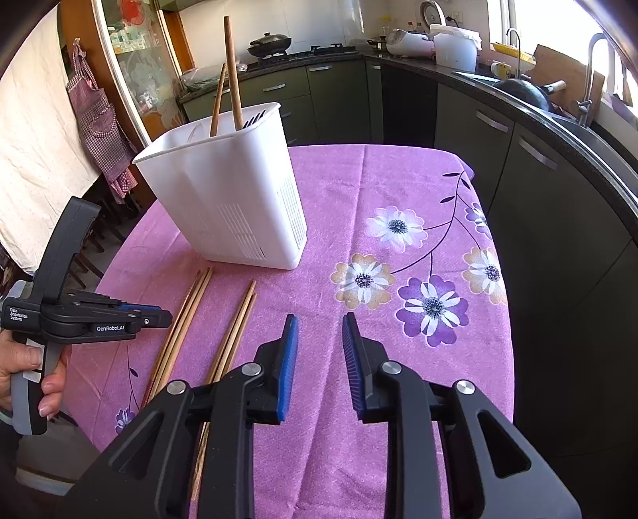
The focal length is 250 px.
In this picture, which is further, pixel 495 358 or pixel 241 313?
pixel 241 313

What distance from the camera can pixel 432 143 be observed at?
2.861 feet

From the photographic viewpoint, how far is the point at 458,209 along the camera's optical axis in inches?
10.95

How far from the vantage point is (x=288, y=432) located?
163 mm

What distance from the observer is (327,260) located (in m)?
0.262

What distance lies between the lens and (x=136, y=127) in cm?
83.8

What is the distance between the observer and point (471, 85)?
1.554 ft

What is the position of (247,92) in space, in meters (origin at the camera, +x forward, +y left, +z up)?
(1.304, 0.465, 1.142)

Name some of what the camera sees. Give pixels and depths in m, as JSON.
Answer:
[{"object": "white utensil holder", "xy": [235, 192], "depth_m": 0.179}]

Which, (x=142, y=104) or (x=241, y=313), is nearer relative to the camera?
(x=241, y=313)

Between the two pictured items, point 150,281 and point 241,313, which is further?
point 150,281

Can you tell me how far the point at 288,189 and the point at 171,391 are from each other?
0.180 meters

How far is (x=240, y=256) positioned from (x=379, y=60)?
1.419 metres

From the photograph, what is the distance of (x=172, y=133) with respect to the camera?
203 mm

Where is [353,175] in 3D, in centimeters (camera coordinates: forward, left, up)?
(35.3, -5.6, 13.3)

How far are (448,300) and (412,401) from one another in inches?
7.01

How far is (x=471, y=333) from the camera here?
0.185m

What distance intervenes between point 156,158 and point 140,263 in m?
0.237
